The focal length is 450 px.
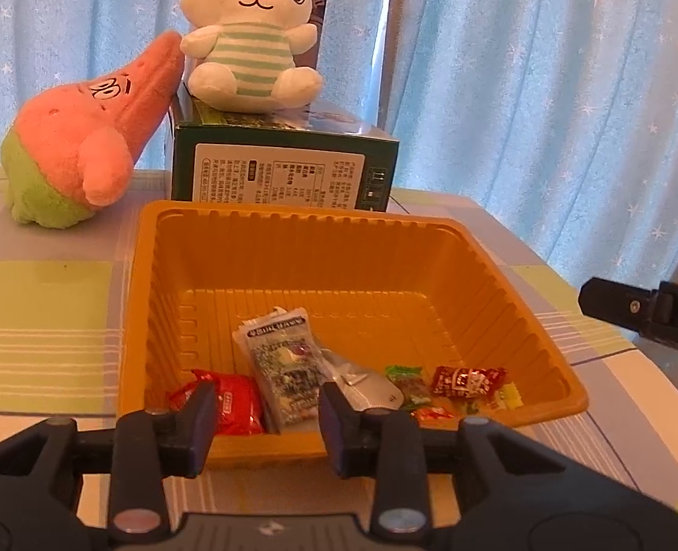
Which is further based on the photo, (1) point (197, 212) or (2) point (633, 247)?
(2) point (633, 247)

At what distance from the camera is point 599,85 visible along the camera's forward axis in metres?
0.656

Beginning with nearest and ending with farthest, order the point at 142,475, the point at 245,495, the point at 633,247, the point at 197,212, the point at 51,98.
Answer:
the point at 142,475 < the point at 245,495 < the point at 197,212 < the point at 51,98 < the point at 633,247

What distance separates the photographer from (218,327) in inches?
12.66

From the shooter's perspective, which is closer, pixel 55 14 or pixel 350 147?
pixel 350 147

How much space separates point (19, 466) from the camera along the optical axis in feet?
0.218

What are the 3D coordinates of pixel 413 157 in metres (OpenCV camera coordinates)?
(0.135, -0.207, 0.779)

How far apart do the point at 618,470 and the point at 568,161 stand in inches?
24.01

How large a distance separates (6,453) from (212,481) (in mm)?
175

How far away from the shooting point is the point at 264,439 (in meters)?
0.184

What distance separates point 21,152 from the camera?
0.345m

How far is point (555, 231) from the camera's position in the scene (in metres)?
0.822

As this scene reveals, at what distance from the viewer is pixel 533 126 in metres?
0.735

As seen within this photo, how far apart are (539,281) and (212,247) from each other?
39.6cm

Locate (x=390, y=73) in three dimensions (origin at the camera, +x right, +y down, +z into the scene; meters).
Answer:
(0.085, -0.299, 0.626)

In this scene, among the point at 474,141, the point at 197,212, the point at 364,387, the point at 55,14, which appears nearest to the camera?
the point at 364,387

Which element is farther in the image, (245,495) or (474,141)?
(474,141)

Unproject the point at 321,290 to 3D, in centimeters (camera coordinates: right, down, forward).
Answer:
(-1.5, 1.2, 38.5)

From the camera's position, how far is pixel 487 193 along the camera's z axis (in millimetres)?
794

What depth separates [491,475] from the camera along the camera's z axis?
72mm

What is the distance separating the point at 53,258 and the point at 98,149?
11.0 cm

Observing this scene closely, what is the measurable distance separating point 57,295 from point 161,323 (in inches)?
5.23

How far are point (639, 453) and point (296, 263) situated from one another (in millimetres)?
343
